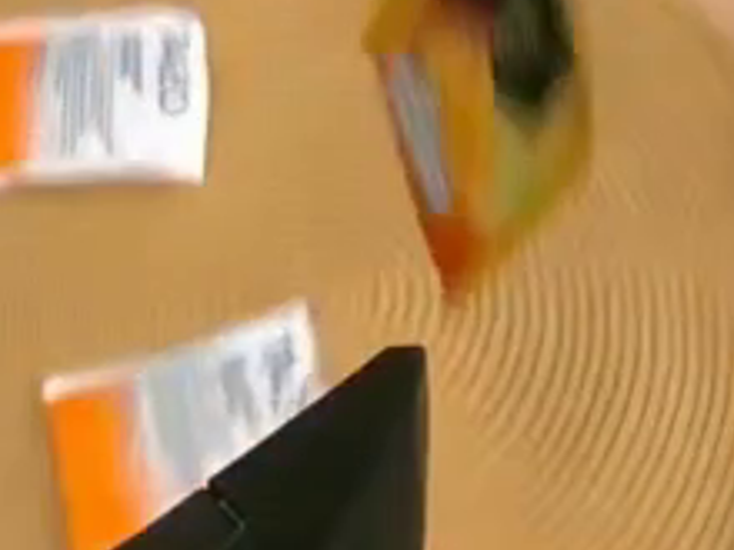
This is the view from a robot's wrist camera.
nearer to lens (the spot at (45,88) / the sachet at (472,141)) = the sachet at (472,141)
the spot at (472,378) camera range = 0.345 m
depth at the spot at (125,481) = 0.332 m
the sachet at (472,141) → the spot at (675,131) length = 0.224 m
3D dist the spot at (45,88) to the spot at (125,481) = 0.141 m
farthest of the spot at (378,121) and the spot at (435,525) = the spot at (378,121)
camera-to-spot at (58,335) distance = 0.356 m
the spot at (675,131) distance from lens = 0.378 m
